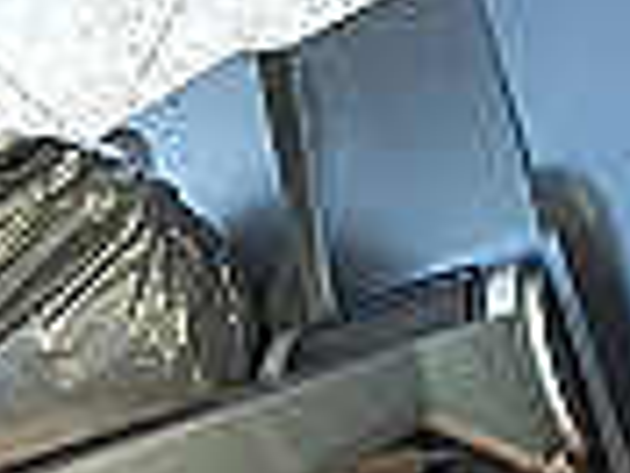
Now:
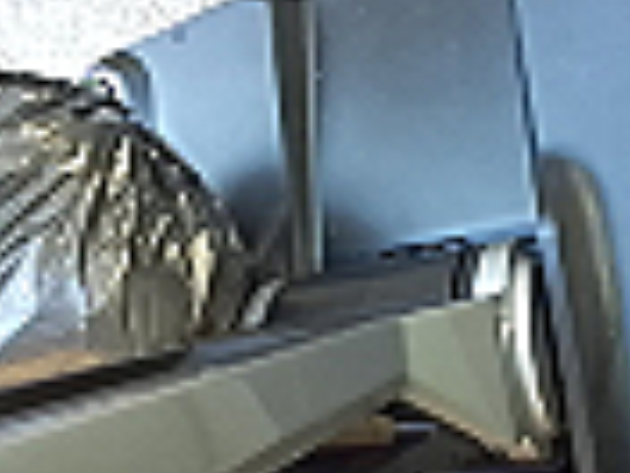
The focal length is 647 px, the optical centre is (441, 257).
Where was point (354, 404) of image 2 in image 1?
[377, 432]
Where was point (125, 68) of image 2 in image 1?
[125, 140]
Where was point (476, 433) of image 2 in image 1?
[505, 454]
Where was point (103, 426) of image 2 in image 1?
[129, 463]
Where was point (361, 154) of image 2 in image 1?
[361, 196]
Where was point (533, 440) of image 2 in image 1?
[568, 460]
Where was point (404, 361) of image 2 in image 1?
[424, 386]
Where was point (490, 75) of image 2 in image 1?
[478, 104]
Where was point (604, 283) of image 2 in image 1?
[615, 289]
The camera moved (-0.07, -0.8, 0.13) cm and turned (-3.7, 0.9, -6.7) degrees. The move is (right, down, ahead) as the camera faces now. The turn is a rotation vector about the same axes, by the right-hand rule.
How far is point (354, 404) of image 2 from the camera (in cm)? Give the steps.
Same point in image 1: (377, 432)
Lens distortion: small
With the camera's turn undone = (377, 432) rotated by (3.7, -0.9, 6.7) degrees = (350, 379)
Parallax in y = 379 − 404 = -25 px
Pixels from centre = 379 − 257 = 122 px
Depth = (focal length × move down − pixels from centre × move ahead) / parallax = (647 × (-0.8) − 122 × 0.13) / (-25) = (-517.6 − 15.86) / (-25) = -533.46 / (-25) = 21.3 cm
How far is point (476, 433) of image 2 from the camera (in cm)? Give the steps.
Same point in image 1: (505, 454)
Lens distortion: small
With the camera's turn undone = (505, 454) rotated by (3.7, -0.9, 6.7) degrees = (473, 414)
Parallax in y = 414 − 433 = -19 px
Pixels from centre = 414 − 257 = 157 px
Depth = (focal length × move down − pixels from centre × move ahead) / parallax = (647 × (-0.8) − 157 × 0.13) / (-19) = (-517.6 − 20.41) / (-19) = -538.01 / (-19) = 28.3 cm
